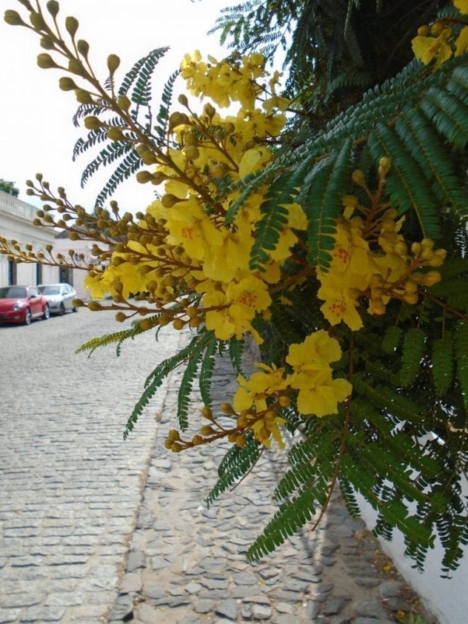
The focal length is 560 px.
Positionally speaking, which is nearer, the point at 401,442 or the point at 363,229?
the point at 363,229

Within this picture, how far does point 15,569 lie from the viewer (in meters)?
3.81

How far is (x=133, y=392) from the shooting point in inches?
349

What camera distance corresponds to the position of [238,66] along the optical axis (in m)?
1.51

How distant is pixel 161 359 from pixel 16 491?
6715 millimetres

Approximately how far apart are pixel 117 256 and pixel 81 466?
5078 mm

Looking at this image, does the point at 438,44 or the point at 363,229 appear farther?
the point at 438,44

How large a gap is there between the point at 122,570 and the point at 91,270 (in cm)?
320

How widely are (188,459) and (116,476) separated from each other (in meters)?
0.85

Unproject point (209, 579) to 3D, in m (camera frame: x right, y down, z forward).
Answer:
(-0.16, 1.77, 3.76)

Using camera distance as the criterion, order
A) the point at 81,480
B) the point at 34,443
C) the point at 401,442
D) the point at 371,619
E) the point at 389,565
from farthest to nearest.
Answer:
the point at 34,443, the point at 81,480, the point at 389,565, the point at 371,619, the point at 401,442

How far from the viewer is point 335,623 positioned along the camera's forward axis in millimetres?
3281

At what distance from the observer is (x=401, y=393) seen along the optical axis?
109 cm

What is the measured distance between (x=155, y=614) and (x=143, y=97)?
10.7ft

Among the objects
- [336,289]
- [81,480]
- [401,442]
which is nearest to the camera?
[336,289]

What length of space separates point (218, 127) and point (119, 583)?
3.37m

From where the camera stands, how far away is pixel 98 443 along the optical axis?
21.0 ft

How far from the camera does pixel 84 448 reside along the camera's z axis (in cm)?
621

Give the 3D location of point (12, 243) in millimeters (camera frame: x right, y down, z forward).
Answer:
(-601, -185, 1498)

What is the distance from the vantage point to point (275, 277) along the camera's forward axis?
0.82 metres

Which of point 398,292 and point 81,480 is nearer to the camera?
point 398,292

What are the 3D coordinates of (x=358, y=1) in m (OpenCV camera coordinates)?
(0.32, -0.80, 1.42)

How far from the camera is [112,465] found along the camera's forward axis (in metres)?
5.70
